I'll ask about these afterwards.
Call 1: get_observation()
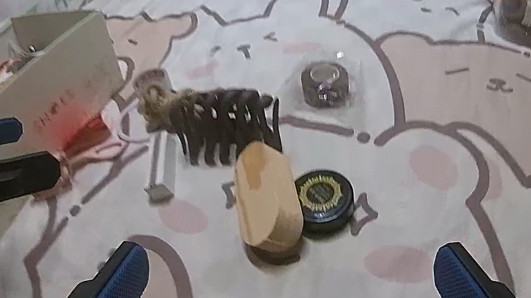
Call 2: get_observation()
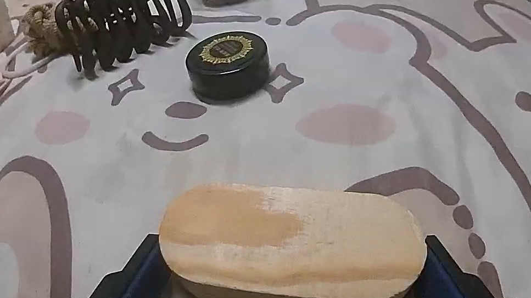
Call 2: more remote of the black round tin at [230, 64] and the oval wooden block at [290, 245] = The black round tin
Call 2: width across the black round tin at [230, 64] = 46 mm
